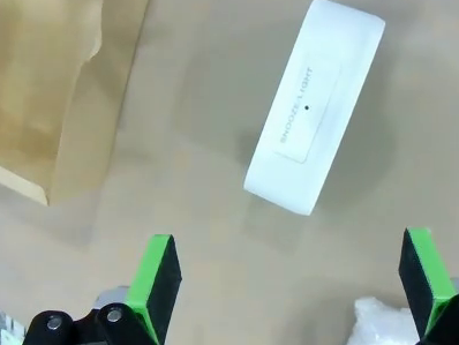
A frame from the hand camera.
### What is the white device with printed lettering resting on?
It is resting on a plain beige surface.

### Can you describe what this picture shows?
A white device marked "SNOOZE/LIGHT" lies on a beige surface near a brown paper or cardboard item, with the green and black fingers of a gripper at the bottom.

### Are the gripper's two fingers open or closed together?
The gripper's fingers are spread open.

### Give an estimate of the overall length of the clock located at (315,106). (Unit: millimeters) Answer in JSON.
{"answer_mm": 129}

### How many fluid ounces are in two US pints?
32 fluid ounces

